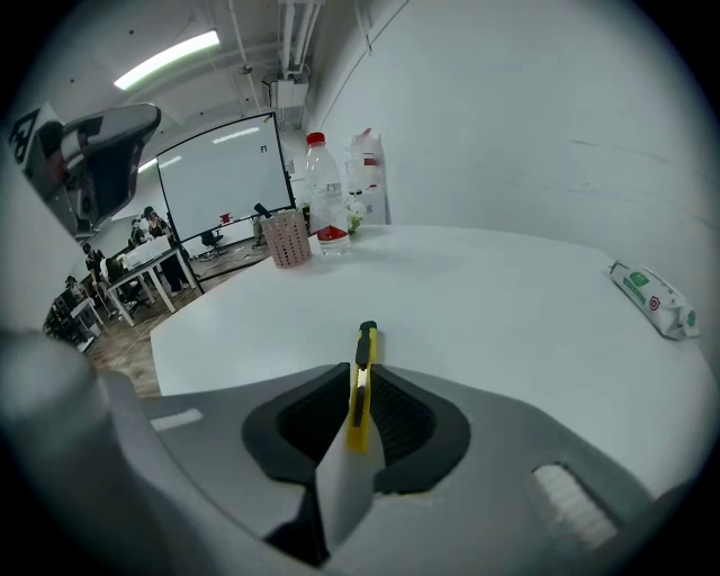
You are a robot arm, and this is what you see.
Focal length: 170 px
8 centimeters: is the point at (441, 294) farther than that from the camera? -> yes
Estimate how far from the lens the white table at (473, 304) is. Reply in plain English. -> Approximately 16.5 centimeters.
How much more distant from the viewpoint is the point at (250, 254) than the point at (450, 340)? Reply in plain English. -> It's 292.1 centimeters farther away.
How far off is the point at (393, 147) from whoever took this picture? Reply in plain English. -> Estimated at 100.5 centimeters.
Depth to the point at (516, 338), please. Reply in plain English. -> It's about 11.7 centimeters away.
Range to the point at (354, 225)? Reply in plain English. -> Its depth is about 42.8 centimeters.
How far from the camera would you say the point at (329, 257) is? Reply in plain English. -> Its depth is about 33.4 centimeters.
